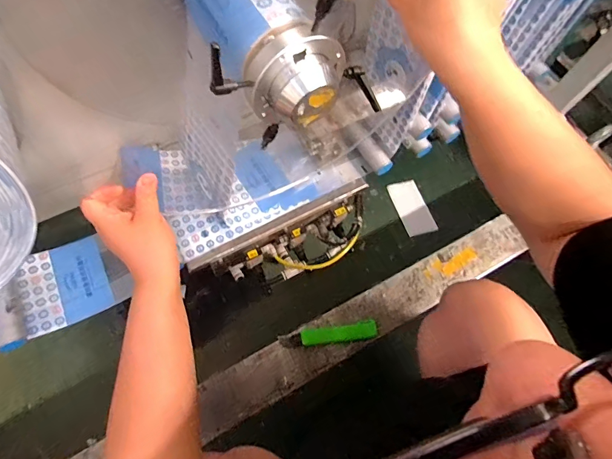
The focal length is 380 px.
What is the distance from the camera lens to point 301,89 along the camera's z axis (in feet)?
1.168

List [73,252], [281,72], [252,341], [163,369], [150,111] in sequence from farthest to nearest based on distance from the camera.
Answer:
[252,341], [73,252], [150,111], [163,369], [281,72]

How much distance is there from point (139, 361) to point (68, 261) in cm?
42.4

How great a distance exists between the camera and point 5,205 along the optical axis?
1.182 feet

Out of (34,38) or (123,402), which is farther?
(34,38)

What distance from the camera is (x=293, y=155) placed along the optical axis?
2.574 feet

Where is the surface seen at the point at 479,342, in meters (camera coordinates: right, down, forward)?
(0.215, 0.139, 0.504)

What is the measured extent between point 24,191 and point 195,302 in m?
0.561

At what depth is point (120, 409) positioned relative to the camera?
0.359 metres

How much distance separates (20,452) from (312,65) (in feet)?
2.849

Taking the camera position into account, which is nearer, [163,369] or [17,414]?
[163,369]

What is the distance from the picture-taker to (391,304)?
71.8cm

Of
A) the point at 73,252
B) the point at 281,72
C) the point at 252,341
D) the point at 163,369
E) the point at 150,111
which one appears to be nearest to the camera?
the point at 281,72

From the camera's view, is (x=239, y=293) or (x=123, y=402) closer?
(x=123, y=402)

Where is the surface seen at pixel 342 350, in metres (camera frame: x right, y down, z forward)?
(0.059, 0.206, 0.677)

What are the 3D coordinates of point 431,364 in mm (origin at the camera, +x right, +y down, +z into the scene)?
(165, 177, 535)

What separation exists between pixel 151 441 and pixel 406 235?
766 mm

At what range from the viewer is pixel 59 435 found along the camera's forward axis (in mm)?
782

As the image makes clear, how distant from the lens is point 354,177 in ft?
2.561

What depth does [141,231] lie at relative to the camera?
39.7 centimetres

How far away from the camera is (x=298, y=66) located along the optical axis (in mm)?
354

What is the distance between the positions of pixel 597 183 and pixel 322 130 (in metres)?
0.614

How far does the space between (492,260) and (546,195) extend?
1.486 feet
